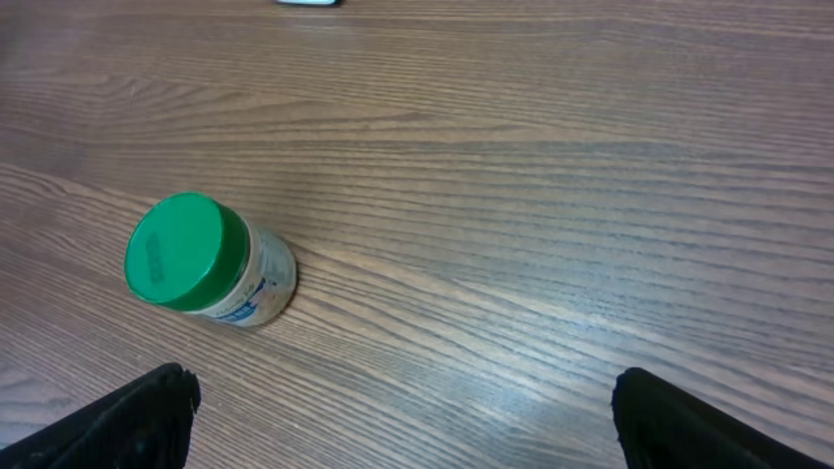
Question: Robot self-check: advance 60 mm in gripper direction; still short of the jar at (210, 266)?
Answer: yes

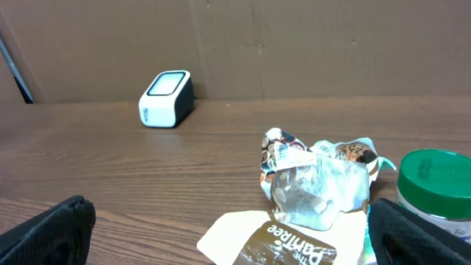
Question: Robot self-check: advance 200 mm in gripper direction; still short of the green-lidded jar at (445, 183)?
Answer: no

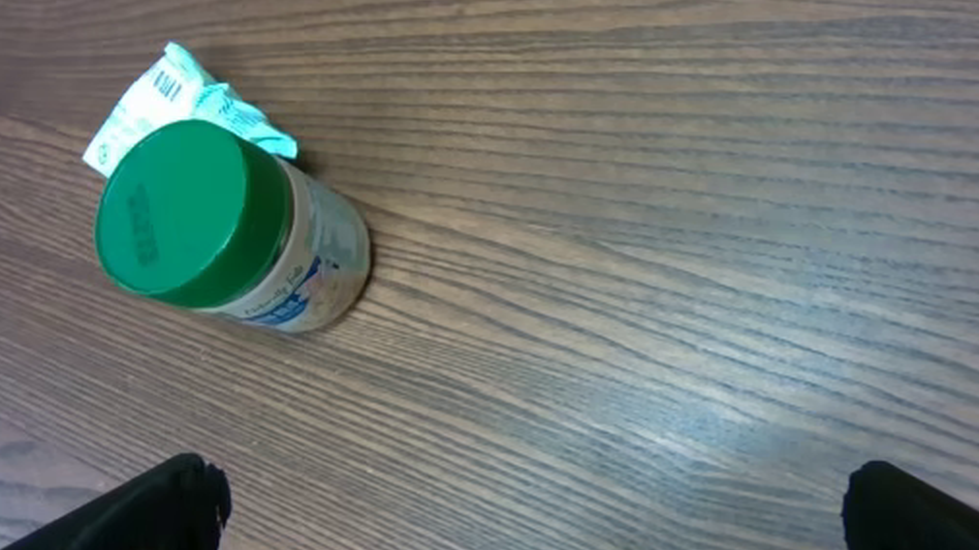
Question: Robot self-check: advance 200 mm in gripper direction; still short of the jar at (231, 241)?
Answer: no

